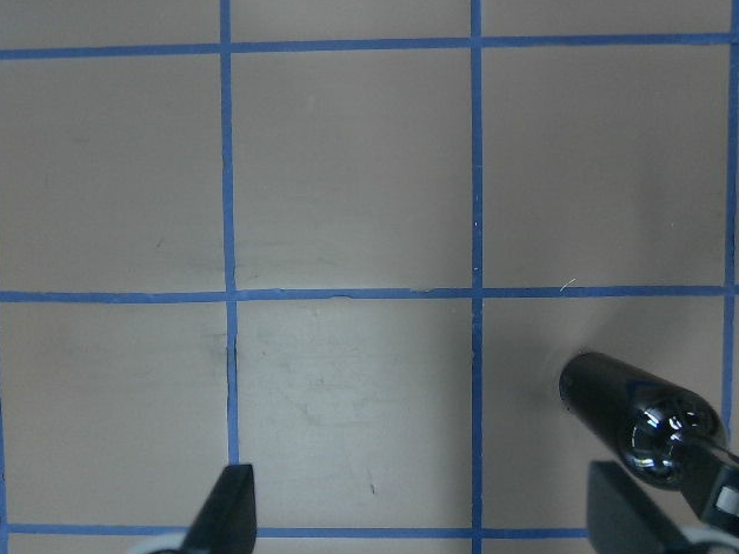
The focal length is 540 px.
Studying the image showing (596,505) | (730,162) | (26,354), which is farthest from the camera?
(26,354)

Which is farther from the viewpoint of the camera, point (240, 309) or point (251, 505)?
point (240, 309)

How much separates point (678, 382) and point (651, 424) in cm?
19.1

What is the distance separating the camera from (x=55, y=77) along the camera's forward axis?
21.05 inches

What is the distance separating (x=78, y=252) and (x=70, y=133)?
117 mm

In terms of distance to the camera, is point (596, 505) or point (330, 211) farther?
point (330, 211)

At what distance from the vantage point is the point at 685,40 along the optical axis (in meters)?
0.507

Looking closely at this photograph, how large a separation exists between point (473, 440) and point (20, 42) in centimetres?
59.1

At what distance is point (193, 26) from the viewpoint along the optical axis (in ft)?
1.728

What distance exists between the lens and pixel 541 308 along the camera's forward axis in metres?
0.524

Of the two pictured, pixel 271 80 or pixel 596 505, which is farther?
pixel 271 80

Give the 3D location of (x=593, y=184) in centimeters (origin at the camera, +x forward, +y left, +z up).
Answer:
(51.6, -21.4, 8.9)

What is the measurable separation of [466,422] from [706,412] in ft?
0.717

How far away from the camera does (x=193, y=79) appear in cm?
52.9

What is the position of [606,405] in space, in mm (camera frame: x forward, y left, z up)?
(409, -179, -97)

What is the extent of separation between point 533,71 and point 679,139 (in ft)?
0.501

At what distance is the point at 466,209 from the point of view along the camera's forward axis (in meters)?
0.523

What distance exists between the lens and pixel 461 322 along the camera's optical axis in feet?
1.731

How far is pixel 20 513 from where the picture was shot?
1.819 feet

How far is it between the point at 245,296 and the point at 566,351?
1.040ft

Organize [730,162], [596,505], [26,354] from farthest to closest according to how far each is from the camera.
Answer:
1. [26,354]
2. [730,162]
3. [596,505]

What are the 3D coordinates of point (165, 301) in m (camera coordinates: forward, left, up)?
(0.539, 0.201, -0.024)

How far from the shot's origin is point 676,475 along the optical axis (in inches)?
13.93
